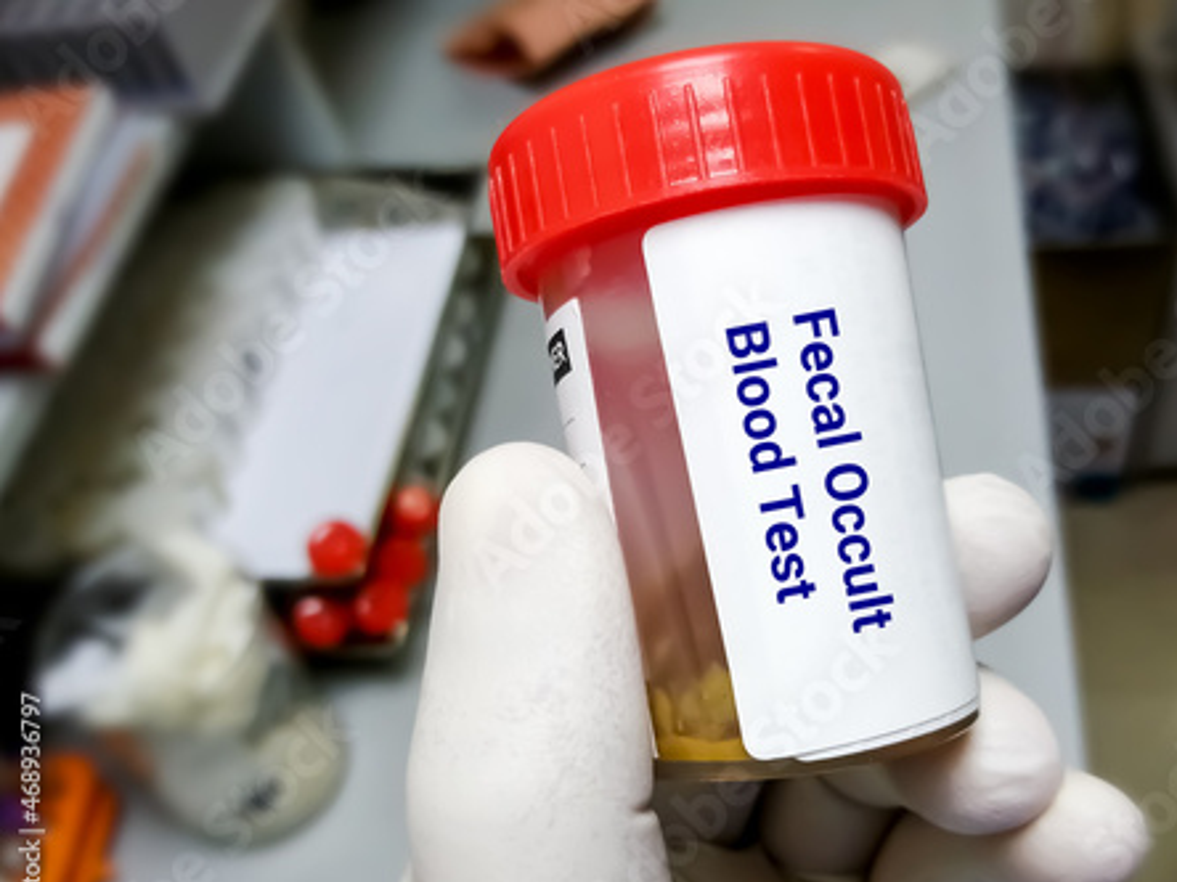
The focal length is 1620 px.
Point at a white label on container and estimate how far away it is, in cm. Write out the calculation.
Location: (815, 475)
Opposite edges: (762, 205), (868, 745)
Size in the image = sqrt((868 - 762)^2 + (745 - 205)^2) = 550 px
True size: about 5.5 cm
Depth = focal length * true size / size in the image = 1620 * 5.5 / 550 = 16.2 cm
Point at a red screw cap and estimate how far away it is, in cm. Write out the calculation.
Location: (695, 144)
Opposite edges: (489, 186), (902, 107)
Size in the image = sqrt((902 - 489)^2 + (186 - 107)^2) = 420 px
True size: about 4.2 cm
Depth = focal length * true size / size in the image = 1620 * 4.2 / 420 = 16.2 cm
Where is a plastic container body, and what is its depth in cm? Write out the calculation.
Location: (751, 393)
Opposite edges: (677, 54), (836, 764)
Size in the image = sqrt((836 - 677)^2 + (764 - 54)^2) = 728 px
True size: about 7.3 cm
Depth = focal length * true size / size in the image = 1620 * 7.3 / 728 = 16.2 cm
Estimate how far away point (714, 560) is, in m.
0.164
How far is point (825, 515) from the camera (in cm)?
16.1
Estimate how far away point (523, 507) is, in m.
0.177
